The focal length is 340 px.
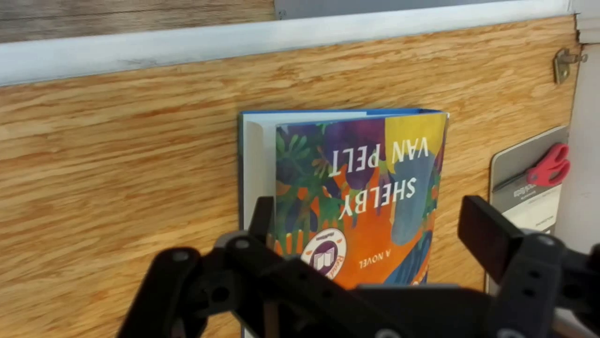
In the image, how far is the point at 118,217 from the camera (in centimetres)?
19.1

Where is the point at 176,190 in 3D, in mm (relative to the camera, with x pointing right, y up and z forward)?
(-74, -11, 202)

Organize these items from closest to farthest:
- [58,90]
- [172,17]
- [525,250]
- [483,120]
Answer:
1. [525,250]
2. [58,90]
3. [483,120]
4. [172,17]

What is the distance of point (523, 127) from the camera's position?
36.2 cm

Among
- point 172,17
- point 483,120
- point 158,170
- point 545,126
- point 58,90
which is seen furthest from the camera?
point 172,17

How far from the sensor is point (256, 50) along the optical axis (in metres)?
0.209

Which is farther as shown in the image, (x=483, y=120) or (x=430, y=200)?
(x=483, y=120)

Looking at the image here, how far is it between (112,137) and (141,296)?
4.61 inches

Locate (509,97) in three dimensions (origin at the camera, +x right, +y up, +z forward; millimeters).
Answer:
(203, 72, 337)

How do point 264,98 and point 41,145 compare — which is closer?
point 41,145

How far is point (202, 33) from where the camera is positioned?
0.193m

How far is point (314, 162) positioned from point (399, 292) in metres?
0.101

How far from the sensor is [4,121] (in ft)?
0.516

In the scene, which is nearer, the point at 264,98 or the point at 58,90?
the point at 58,90

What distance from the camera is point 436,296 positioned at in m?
0.092

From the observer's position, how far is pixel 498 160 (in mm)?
347

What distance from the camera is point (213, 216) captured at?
0.217 m

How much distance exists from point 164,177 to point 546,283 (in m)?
0.181

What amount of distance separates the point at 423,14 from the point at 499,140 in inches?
6.39

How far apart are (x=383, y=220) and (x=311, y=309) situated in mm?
158

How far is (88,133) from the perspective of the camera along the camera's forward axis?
17.4 cm

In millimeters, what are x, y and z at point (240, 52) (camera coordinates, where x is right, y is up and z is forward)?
(-37, 71, 205)

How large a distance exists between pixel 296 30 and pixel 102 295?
0.641 feet
